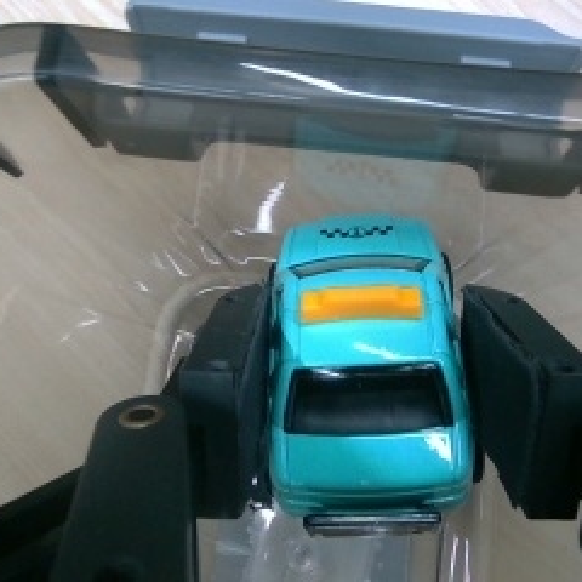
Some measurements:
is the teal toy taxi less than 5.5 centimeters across yes
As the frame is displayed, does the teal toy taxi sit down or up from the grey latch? down
